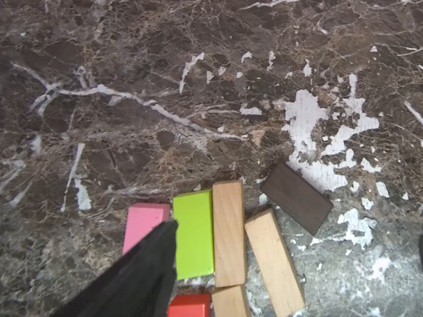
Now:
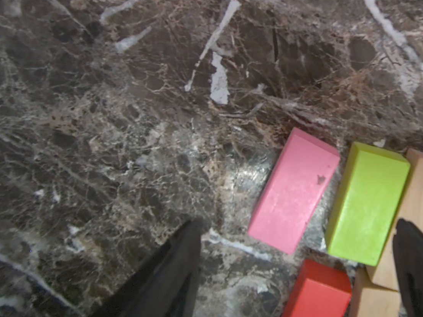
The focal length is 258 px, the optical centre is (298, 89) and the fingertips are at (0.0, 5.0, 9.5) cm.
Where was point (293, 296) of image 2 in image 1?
out of view
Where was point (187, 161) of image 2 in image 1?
[73, 260]
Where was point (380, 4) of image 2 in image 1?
[167, 108]
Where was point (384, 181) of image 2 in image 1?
[195, 211]
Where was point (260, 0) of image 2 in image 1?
[96, 136]
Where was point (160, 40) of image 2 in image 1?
[39, 187]
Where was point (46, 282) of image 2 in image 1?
out of view
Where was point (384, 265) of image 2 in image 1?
[219, 269]
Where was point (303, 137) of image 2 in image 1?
[137, 206]
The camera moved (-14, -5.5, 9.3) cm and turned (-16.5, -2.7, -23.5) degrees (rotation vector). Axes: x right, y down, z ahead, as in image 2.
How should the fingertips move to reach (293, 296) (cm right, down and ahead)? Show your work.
Match in image 1: out of view, so can't triangulate
Estimated depth ~ 15.6 cm
Right of the camera ~ -0.3 cm
Down from the camera ~ 11.8 cm
Offset = (right, down, depth) - fingertips = (-0.3, 11.8, 15.6) - (0.0, 5.0, 9.5) = (-0.3, 6.8, 6.1) cm
Between the fingers? no
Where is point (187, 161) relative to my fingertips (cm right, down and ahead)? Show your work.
Match in image 1: (73, 260)
Lens distortion: small
With the camera's turn undone = (73, 260) rotated by (16.5, 2.7, 23.5) degrees = (82, 81)
Shift in x = 82 - 187 = -105 px
Pixels from centre = 82 - 298 = -216 px
Depth = (focal length * move right - pixels from centre * move ahead) / shift = (258 * (-14) - (-216) * 9.3) / (-105) = (-3612 - (-2008.8)) / (-105) = -1603.2 / (-105) = 15.3 cm
Right of the camera ~ -6.5 cm
Down from the camera ~ 4.0 cm
Offset = (right, down, depth) - fingertips = (-6.5, 4.0, 15.3) - (0.0, 5.0, 9.5) = (-6.5, -1.0, 5.8) cm
Between the fingers? no
